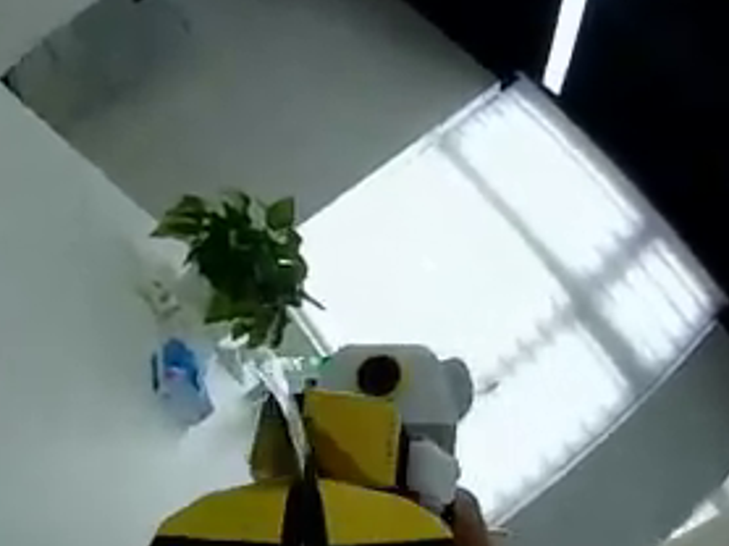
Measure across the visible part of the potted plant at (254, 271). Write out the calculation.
True span ~ 33.8 cm
Edge pixels: (211, 198), (287, 326)
Apparent span = sqrt((287 - 211)**2 + (326 - 198)**2) = 149 px
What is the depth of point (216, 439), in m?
0.946
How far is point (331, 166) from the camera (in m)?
2.764
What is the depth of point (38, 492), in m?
0.420
